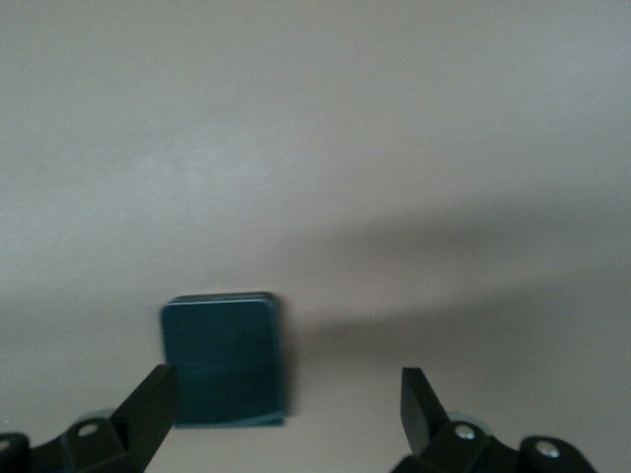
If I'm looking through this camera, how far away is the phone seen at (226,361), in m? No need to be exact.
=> 0.23 meters
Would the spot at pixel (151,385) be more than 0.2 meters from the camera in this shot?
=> No
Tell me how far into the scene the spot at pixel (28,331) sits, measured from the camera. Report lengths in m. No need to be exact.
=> 0.25 meters
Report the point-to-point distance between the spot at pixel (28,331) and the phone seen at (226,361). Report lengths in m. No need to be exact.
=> 0.14 meters
